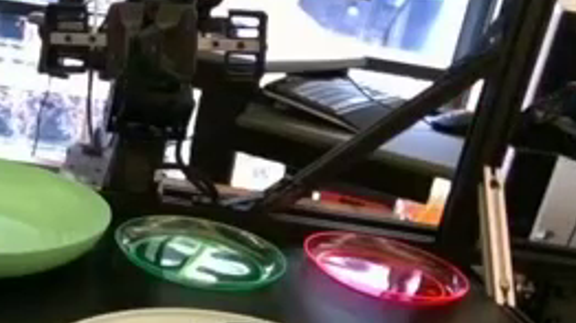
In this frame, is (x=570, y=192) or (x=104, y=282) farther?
(x=570, y=192)

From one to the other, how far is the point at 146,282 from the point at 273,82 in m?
0.65

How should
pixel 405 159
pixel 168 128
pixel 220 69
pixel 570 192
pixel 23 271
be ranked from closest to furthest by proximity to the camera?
pixel 23 271
pixel 220 69
pixel 168 128
pixel 405 159
pixel 570 192

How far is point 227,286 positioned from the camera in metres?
0.58

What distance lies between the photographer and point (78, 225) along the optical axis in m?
0.62

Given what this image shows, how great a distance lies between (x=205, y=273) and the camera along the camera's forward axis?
595 mm

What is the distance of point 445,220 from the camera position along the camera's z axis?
0.84 metres

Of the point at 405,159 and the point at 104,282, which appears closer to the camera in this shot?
the point at 104,282

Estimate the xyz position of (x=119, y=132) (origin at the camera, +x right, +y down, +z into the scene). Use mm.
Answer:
(-178, -30, 737)

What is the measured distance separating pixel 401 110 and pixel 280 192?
5.94 inches

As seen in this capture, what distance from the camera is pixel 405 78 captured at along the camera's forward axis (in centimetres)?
368.9

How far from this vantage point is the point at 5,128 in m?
3.08

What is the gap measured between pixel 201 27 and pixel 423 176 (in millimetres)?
506

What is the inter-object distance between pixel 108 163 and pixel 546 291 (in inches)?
20.29

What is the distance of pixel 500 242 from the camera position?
2.541ft

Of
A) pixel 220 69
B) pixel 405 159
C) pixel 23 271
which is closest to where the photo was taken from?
pixel 23 271

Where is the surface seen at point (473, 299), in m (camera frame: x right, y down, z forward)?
(0.177, 0.137, 0.732)

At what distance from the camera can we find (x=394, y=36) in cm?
362.9

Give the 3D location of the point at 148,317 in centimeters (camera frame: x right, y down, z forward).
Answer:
(-10.0, 11.1, 49.3)

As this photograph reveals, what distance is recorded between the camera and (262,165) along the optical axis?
3.681 feet

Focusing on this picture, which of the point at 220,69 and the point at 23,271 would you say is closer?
the point at 23,271

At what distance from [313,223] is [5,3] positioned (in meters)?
2.61

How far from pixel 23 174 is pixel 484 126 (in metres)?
0.49
